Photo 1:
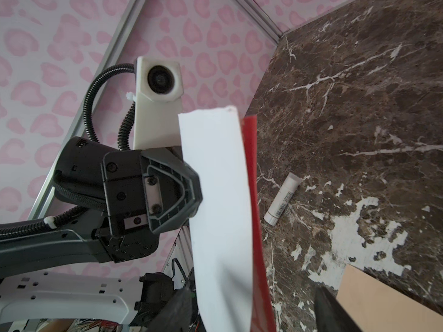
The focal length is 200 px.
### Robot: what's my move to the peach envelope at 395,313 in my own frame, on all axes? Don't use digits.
Right fifteen centimetres / down thirteen centimetres / forward six centimetres

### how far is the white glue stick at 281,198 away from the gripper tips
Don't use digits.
Twenty-eight centimetres

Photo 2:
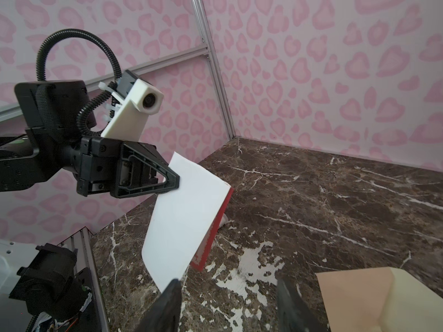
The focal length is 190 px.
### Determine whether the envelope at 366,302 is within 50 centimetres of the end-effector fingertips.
Yes

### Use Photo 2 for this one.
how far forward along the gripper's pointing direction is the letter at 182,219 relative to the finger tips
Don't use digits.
Ten centimetres

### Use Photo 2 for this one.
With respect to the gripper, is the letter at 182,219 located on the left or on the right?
Left

